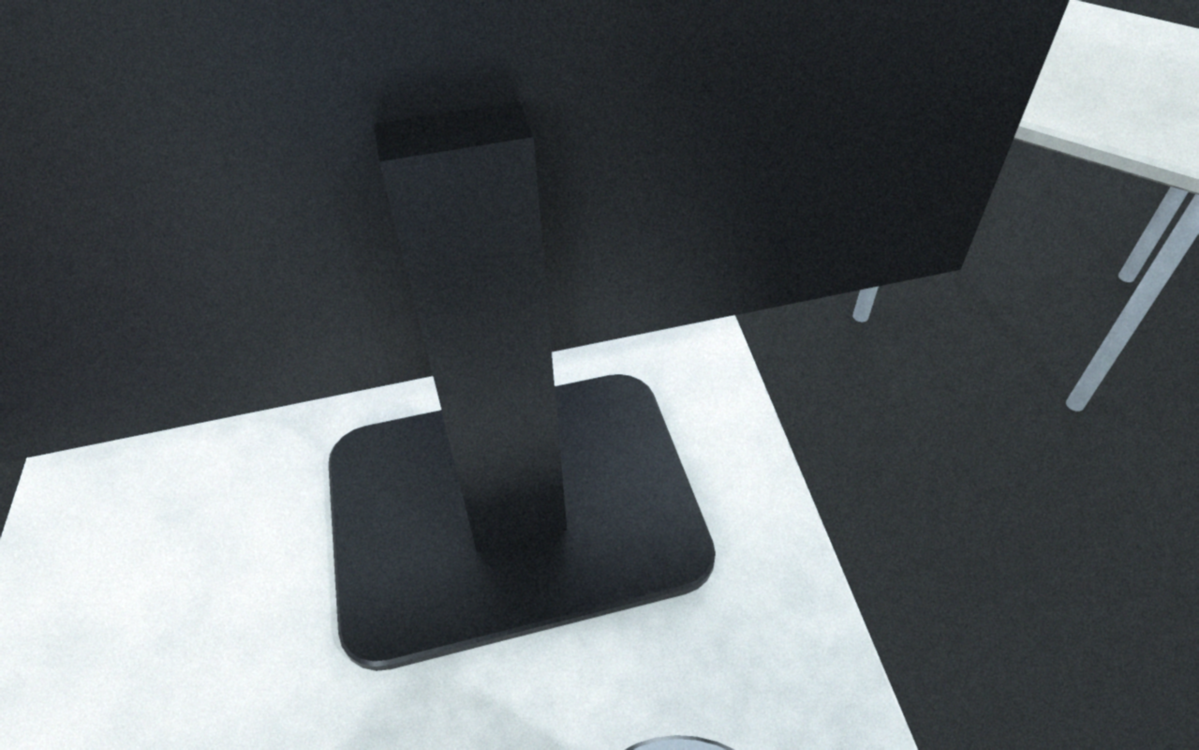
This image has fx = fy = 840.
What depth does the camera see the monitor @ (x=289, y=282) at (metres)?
roughly 0.353 meters
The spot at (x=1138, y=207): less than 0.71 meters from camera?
nope
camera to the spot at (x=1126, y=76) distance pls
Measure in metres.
roughly 1.220 meters
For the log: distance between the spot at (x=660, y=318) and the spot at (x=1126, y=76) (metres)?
roughly 1.153 meters
